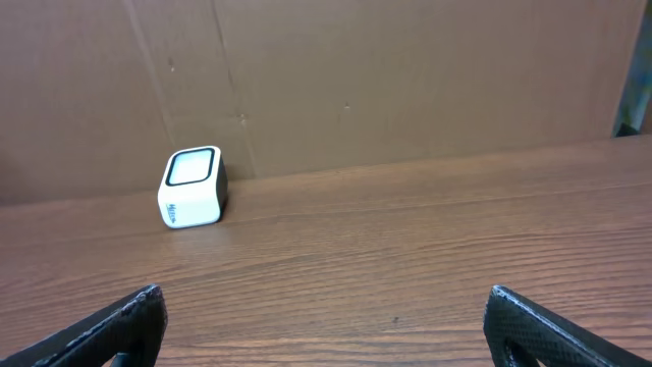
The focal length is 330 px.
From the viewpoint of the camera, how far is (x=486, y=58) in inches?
22.00

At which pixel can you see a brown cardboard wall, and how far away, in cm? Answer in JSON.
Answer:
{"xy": [408, 70], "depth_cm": 57.2}

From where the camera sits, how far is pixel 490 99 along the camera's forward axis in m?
0.588

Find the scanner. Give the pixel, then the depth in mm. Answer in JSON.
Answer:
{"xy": [192, 188], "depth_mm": 502}

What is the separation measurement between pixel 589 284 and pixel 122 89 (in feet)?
2.417

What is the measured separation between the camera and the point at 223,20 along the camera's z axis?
0.546 meters

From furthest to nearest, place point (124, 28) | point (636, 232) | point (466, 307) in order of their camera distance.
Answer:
point (124, 28) → point (636, 232) → point (466, 307)

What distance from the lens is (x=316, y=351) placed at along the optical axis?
0.954ft

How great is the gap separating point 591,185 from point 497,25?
286 mm

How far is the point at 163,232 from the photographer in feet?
1.683

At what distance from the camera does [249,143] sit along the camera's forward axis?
0.639m

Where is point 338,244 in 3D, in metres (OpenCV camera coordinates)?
(0.020, 0.080, 0.428)

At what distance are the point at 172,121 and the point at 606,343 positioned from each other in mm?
672

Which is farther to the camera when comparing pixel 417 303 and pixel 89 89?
pixel 89 89

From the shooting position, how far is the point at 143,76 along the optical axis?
59.0 cm

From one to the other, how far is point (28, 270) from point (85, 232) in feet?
0.306

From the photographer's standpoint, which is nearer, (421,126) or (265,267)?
(265,267)

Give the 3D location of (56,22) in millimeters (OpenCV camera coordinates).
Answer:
(-453, -270, 556)

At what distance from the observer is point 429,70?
571 millimetres
